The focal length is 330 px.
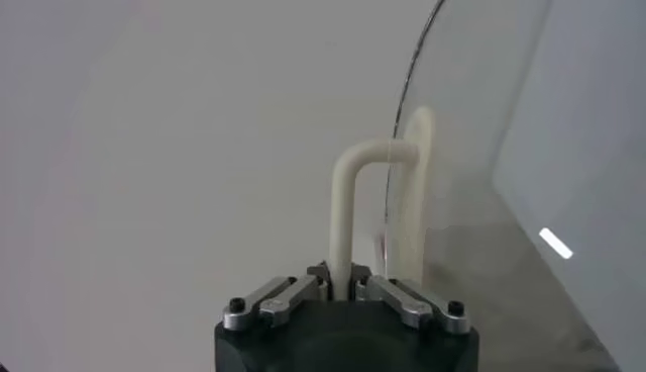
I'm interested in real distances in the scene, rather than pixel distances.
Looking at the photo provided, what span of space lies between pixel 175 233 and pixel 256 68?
1.421ft

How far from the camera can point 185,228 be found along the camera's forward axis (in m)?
0.752

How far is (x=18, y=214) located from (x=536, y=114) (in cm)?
96.3

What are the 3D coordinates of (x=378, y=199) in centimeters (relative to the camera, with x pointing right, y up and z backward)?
(10.8, -2.4, -67.3)

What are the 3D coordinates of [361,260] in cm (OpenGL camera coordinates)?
(8.6, -16.8, -76.8)

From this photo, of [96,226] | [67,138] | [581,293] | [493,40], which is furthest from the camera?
[96,226]

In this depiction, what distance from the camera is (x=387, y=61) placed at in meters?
0.521

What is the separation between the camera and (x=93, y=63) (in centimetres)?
52.2

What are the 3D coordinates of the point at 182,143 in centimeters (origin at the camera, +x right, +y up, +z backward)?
(-26.9, 8.4, -62.6)

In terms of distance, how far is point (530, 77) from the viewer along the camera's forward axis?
501 mm

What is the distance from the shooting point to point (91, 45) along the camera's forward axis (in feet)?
1.663

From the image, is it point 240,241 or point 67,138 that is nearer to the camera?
point 67,138

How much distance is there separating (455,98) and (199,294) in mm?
746

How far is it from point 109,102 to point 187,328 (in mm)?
610

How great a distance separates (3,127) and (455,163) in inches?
31.93

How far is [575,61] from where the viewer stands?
40.8cm

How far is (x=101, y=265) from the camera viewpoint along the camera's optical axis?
0.771 m

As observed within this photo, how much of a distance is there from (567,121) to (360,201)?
1.207 feet

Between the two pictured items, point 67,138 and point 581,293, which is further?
point 67,138

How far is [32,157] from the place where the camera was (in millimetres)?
611

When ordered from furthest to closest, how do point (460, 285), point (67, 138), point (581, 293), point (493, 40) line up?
point (460, 285) → point (67, 138) → point (493, 40) → point (581, 293)

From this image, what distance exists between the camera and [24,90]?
21.50 inches

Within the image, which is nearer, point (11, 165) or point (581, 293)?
point (581, 293)
